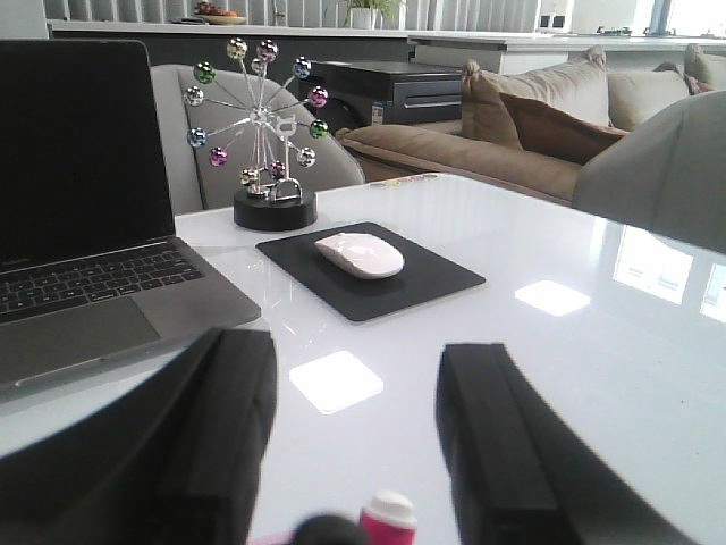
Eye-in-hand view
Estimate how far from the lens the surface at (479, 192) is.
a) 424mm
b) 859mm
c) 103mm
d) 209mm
b)
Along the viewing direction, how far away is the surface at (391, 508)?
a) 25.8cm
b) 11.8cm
a)
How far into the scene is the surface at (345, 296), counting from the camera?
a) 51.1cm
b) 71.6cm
a)
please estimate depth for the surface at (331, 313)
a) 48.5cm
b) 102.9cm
a)
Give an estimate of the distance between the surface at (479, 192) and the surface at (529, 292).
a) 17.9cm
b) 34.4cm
b)
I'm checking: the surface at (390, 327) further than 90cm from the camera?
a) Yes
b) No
b)
